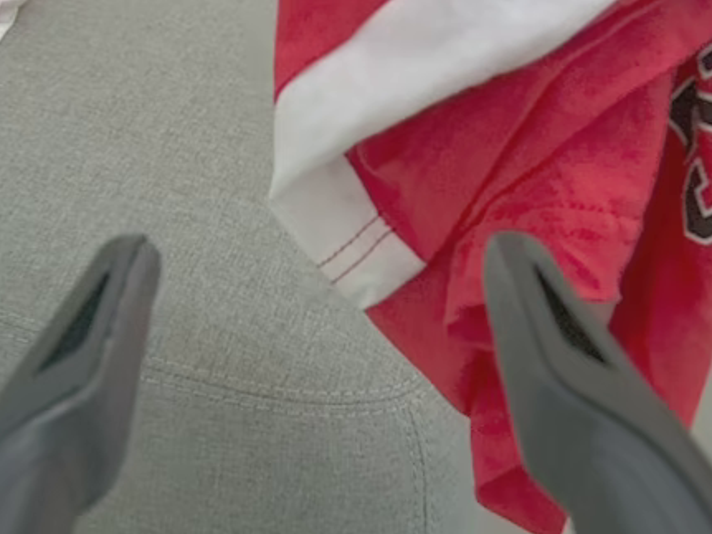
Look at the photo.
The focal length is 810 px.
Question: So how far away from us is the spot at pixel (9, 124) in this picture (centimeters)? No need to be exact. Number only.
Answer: 38

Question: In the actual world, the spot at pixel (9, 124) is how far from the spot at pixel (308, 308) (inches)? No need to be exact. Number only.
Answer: 7

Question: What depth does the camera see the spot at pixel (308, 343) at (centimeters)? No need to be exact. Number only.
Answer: 34

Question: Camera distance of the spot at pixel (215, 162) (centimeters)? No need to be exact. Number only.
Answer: 39

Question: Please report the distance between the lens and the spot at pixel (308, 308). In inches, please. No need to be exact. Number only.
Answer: 14

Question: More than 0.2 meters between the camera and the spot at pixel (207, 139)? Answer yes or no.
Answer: yes

